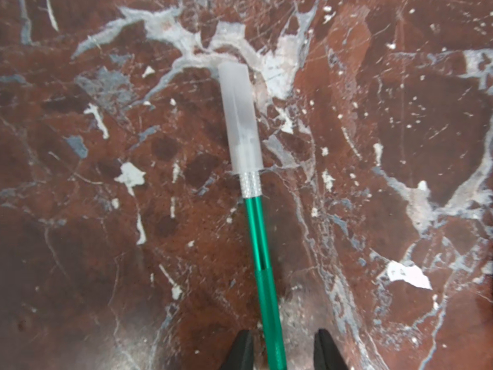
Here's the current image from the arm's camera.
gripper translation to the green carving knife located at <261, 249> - left 1 centimeter / up 2 centimeters / forward 3 centimeters
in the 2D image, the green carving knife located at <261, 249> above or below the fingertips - above
